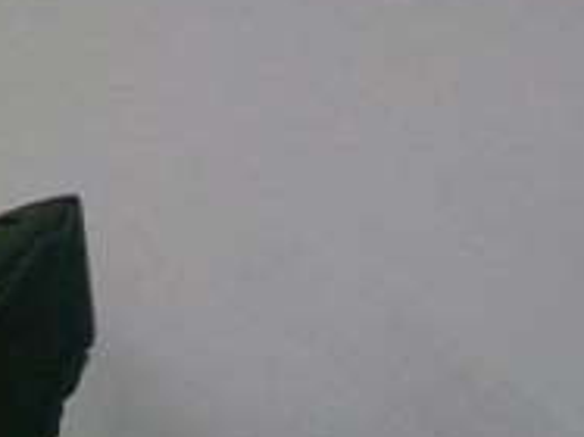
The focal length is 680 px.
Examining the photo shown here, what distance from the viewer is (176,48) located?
8.98 inches

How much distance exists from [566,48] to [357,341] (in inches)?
8.48

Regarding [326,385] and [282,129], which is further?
[282,129]

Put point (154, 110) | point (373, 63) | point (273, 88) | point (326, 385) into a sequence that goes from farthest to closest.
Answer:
point (373, 63) > point (273, 88) > point (154, 110) > point (326, 385)

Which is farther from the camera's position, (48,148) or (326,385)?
(48,148)

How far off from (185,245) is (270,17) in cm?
12.3

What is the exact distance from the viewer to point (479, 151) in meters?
0.232

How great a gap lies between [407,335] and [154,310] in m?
0.061

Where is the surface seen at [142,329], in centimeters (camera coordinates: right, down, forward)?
(-3.2, 2.4, 15.0)

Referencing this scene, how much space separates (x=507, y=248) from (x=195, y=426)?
0.109 meters

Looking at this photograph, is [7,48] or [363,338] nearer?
[363,338]

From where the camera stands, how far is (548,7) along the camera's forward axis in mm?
337

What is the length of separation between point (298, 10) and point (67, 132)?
119 mm

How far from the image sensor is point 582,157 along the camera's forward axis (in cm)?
24.6

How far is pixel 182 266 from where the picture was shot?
165mm

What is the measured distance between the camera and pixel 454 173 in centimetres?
21.9

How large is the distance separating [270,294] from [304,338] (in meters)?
0.014

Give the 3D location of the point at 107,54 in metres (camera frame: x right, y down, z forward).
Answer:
(-0.059, -0.053, 0.217)

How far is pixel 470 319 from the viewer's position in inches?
6.94

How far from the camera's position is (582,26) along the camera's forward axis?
1.097ft

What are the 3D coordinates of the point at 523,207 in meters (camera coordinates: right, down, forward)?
(0.075, -0.004, 0.216)

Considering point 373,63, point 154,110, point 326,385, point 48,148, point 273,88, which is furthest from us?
point 373,63

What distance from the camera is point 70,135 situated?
0.611 feet
